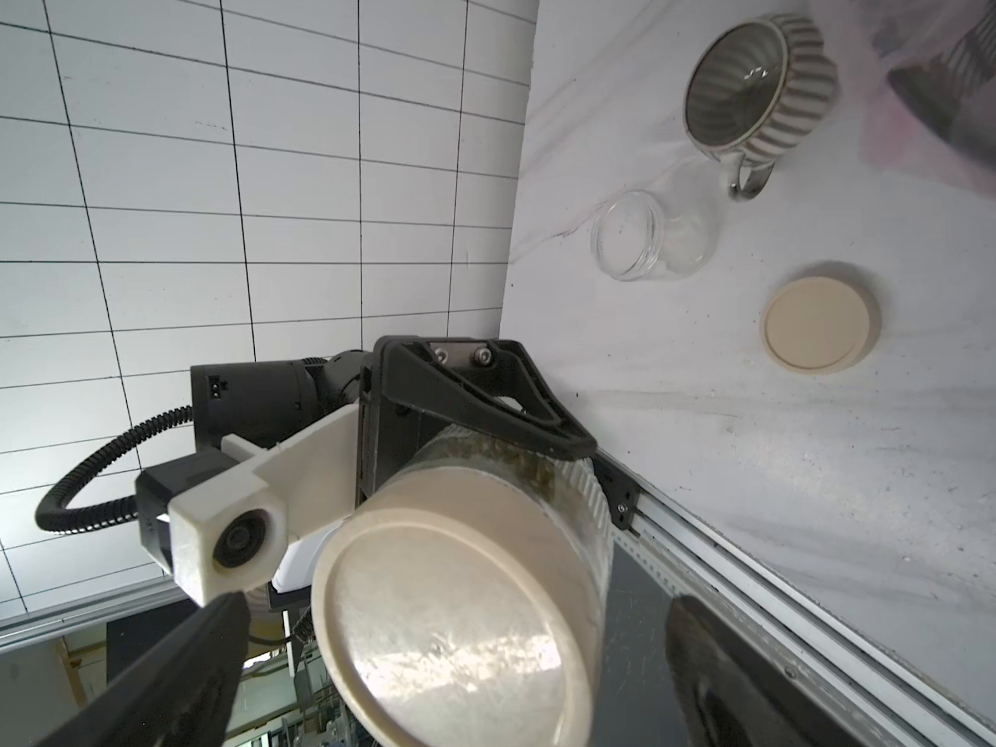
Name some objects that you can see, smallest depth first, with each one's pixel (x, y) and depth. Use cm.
- round beige lid: [813, 325]; 36.6 cm
- striped ceramic mug: [766, 83]; 37.1 cm
- clear glass cup: [676, 204]; 48.3 cm

